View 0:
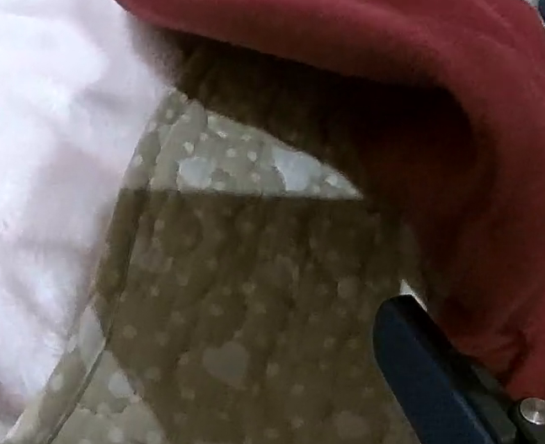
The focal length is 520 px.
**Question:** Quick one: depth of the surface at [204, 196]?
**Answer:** I'd estimate 14.9 cm.

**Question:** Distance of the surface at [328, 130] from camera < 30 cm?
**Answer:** yes

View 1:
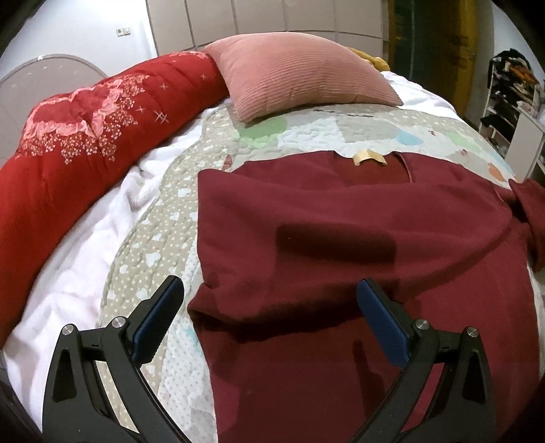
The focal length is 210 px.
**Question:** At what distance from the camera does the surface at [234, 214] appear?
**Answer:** Around 17.3 cm.

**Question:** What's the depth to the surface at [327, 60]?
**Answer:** Looks like 30.7 cm.

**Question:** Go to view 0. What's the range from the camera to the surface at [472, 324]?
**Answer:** That's 11.8 cm.

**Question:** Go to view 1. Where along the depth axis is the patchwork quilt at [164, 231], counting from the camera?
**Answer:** Estimated at 21.1 cm.

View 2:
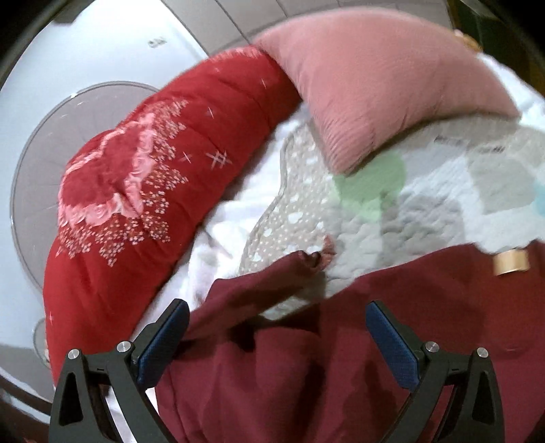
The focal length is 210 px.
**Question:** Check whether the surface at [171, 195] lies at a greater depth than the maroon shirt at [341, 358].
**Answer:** yes

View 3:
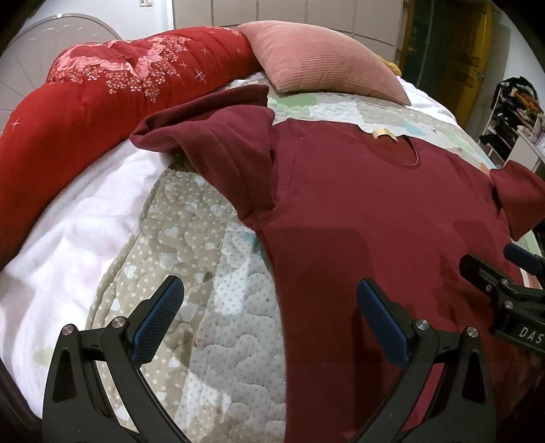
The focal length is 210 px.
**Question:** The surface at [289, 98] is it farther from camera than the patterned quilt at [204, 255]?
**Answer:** yes

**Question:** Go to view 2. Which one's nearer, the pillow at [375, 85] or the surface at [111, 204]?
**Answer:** The pillow at [375, 85], I think.

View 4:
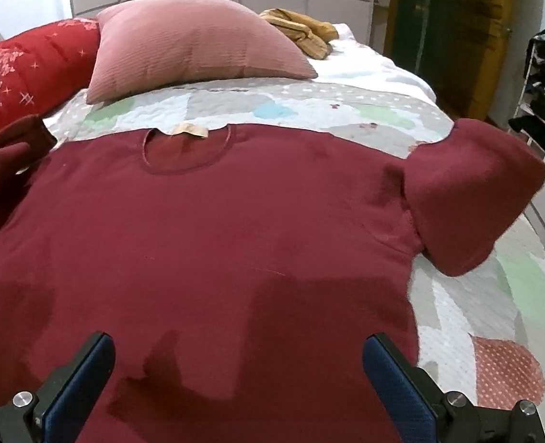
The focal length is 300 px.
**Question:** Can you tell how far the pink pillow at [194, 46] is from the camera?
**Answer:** Looks like 42.0 cm.

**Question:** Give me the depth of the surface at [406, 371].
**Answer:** That's 8.0 cm.

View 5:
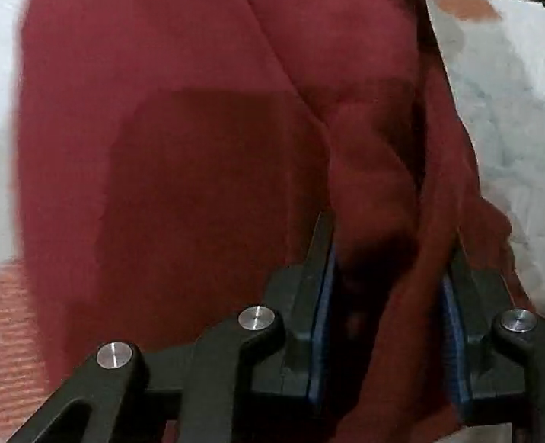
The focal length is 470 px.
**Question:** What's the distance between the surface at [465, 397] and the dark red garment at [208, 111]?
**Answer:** Close to 10.6 cm.

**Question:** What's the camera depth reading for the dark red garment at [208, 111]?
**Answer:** I'd say 13.8 cm.

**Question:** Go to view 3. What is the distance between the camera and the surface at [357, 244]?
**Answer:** Depth: 15.7 cm.

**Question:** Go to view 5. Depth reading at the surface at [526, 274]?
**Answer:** 21.1 cm, roughly.

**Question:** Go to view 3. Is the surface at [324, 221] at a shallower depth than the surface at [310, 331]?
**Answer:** no

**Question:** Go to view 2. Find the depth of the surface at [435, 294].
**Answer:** Roughly 12.3 cm.

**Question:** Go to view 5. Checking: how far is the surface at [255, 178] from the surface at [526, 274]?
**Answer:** About 15.8 cm apart.

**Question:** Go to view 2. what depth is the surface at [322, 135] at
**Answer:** It's roughly 21.0 cm from the lens.

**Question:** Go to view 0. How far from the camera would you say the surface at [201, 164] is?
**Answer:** 15.4 cm from the camera.

